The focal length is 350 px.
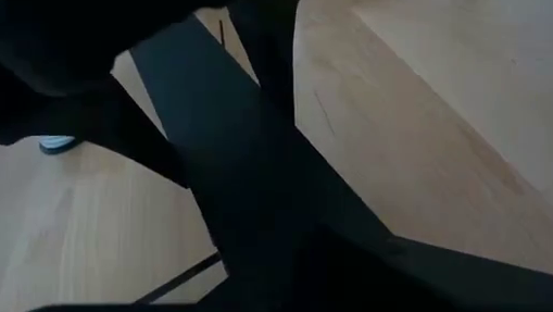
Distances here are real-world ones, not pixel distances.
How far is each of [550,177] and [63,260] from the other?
27.0cm

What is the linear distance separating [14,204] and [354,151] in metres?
0.264

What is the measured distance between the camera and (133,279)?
0.191 metres

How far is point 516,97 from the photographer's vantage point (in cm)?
19.3

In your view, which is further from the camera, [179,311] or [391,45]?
[391,45]

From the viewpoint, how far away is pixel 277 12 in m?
0.128

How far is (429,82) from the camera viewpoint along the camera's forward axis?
222 mm

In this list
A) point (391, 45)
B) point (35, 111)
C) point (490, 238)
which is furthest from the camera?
point (391, 45)

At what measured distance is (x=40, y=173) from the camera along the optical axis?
29.1 cm

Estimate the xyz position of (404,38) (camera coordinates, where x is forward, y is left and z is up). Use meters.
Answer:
(0.260, -0.094, 0.086)

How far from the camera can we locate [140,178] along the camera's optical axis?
0.807 feet

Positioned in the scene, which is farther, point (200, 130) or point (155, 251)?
point (155, 251)

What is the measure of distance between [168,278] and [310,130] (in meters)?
0.120

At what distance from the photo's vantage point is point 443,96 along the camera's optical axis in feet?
0.690

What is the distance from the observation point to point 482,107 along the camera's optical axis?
19.5 cm

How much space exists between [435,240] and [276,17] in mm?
115

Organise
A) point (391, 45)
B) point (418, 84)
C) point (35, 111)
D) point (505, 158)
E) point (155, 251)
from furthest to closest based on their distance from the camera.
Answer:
point (391, 45)
point (418, 84)
point (155, 251)
point (505, 158)
point (35, 111)

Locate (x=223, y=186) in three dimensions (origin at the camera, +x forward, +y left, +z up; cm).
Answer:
(13.2, 2.0, -1.1)

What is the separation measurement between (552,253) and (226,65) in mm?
169

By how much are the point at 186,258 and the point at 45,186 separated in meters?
0.164

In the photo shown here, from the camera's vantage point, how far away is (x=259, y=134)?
0.481 ft

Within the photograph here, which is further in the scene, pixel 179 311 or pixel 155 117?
pixel 155 117

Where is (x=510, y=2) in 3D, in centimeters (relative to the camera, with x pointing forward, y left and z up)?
(25.0, -16.5, 10.8)
